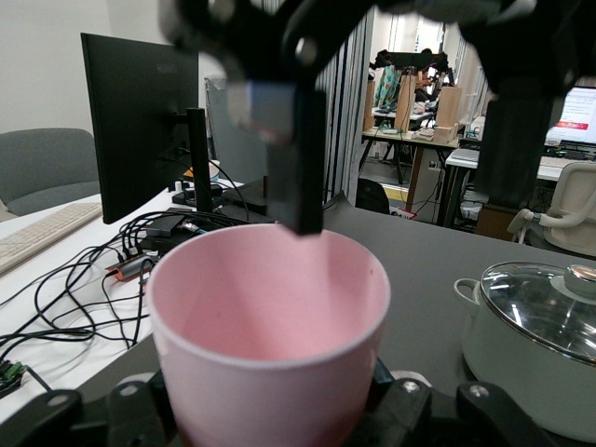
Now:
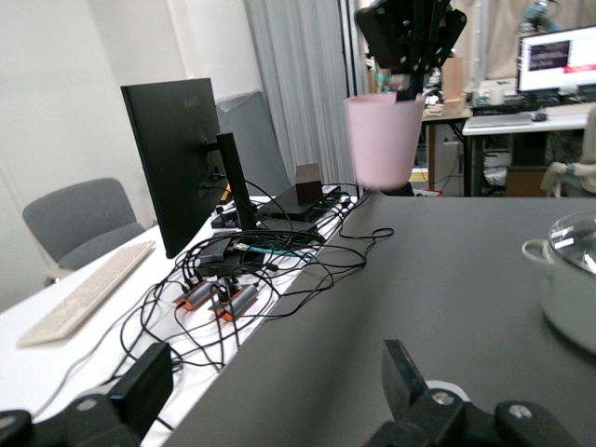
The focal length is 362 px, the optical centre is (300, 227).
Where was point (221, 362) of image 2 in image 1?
[133, 339]
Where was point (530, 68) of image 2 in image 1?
hidden
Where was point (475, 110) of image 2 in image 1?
[462, 142]
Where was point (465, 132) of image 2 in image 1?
[448, 161]
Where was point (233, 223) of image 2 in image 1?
[193, 202]
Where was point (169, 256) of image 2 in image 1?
[106, 221]
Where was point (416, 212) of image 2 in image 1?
[375, 229]
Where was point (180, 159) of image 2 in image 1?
[139, 124]
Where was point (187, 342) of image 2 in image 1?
[107, 312]
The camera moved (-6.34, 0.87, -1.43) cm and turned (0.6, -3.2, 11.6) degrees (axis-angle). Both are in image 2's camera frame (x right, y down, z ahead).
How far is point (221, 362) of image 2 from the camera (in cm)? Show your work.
Same point in image 1: (133, 339)
Lens distortion: small
With the camera's turn undone = (133, 339) rotated by (-0.6, 3.2, -11.6) degrees = (182, 369)
Parallax in x = 182 - 221 = -39 px
Pixels from centre = 182 - 300 = -118 px
Depth = (focal length * move right - pixels from centre * move ahead) / parallax = (362 * (-6.34) - (-118) * (-1.43)) / (-39) = (-2295.08 - 168.74) / (-39) = -2463.82 / (-39) = 63.2 cm
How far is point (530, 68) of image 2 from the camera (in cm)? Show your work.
Same point in image 1: hidden, so can't triangulate
Estimated depth ~ 215.6 cm
